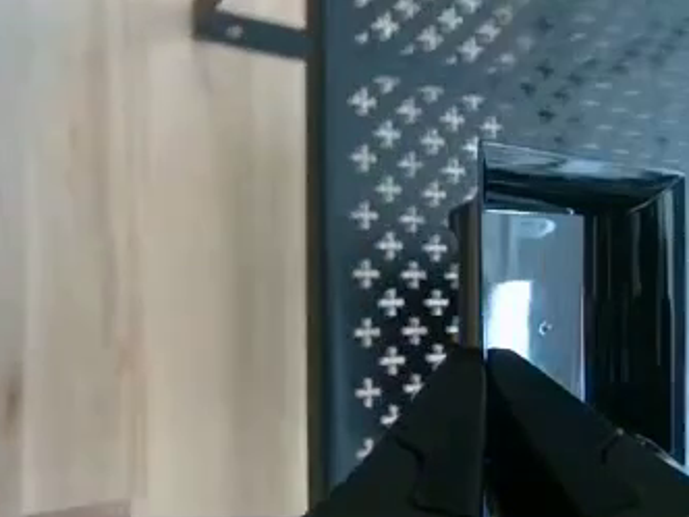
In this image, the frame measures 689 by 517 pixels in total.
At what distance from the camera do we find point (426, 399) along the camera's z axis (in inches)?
3.28

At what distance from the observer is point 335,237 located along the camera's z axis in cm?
18.0

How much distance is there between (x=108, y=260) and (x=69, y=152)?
45mm

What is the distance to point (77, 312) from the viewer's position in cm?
27.9

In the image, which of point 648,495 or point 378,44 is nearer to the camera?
point 648,495

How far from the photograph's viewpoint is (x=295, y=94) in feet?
1.09

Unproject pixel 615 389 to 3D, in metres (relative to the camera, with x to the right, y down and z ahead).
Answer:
(0.058, 0.028, 0.138)

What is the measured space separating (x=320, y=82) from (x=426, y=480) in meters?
0.14

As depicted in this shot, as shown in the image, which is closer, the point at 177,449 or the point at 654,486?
the point at 654,486

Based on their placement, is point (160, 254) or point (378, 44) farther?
point (160, 254)

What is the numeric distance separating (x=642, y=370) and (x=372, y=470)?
0.299 feet

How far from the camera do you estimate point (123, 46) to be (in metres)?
0.30

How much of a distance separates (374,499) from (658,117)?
241mm

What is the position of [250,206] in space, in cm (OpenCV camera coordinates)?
(-4.2, -2.4, 31.6)

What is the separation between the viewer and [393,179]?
19.1 cm

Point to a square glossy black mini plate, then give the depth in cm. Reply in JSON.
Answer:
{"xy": [582, 289], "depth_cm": 14.2}

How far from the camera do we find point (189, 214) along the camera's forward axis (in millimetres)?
303

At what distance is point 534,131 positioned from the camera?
0.722 feet
